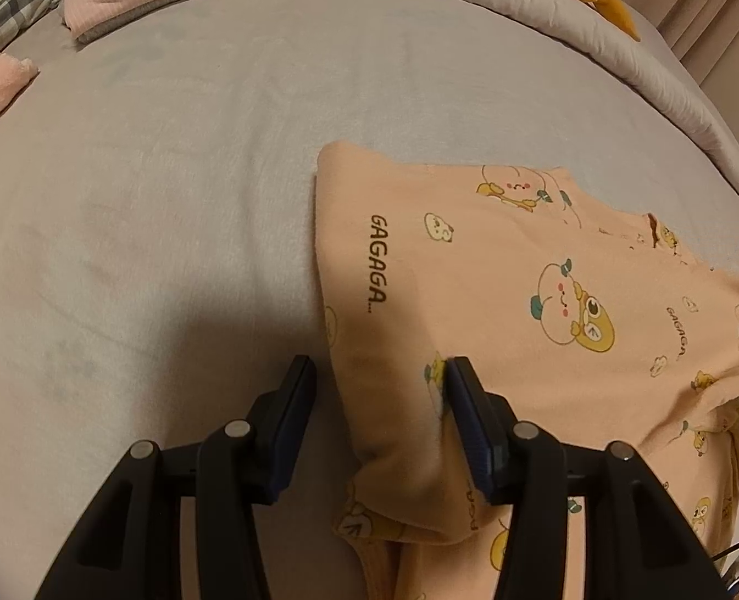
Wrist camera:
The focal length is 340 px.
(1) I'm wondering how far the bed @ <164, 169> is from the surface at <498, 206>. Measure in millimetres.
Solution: 159 millimetres
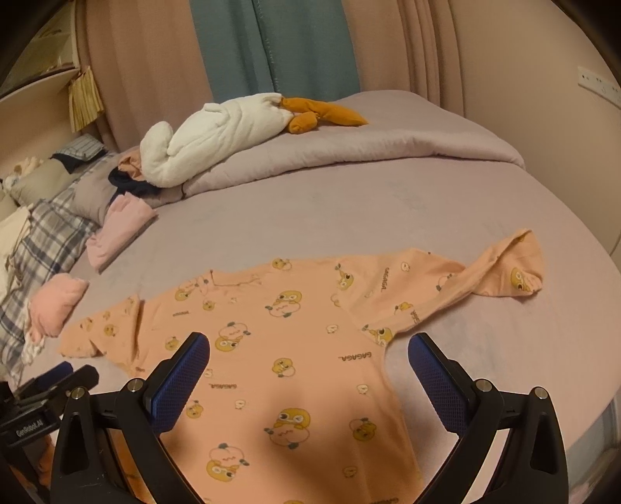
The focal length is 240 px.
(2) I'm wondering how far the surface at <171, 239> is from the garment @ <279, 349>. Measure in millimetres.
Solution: 413 millimetres
